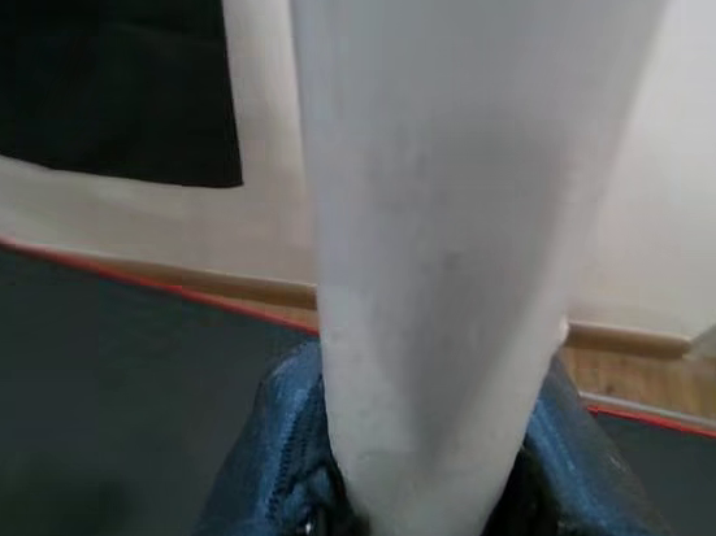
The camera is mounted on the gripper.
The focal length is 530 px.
Input: how far away is the spot located at column 439, row 238 from the camera in this shot
Roughly is fine. Answer in a sentence.
Output: From the viewpoint of this photo, the spot located at column 439, row 238 is 4 cm away.
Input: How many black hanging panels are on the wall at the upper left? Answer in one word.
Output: One
Input: Of pixel column 525, row 432 and pixel column 699, row 374, is the latter farther from the camera? Yes or no?
Output: Yes.
Input: Looking at this photo, what's the depth of pixel column 406, row 367? Roughly is fine. Answer in a sentence.
Output: From where the picture was taken, pixel column 406, row 367 is about 5 cm away.
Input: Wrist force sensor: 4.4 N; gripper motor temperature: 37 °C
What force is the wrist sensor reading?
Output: The wrist force sensor reads 4.4 N.
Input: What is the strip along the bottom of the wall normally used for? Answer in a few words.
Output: Covering the wall-floor joint
Input: How distant is the spot located at column 439, row 238 from pixel column 525, row 432? Roughly is fine. Answer in a sentence.
Output: The distance separating pixel column 525, row 432 and the spot located at column 439, row 238 is roughly 3 cm.
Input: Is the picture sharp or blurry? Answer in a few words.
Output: Somewhat blurry
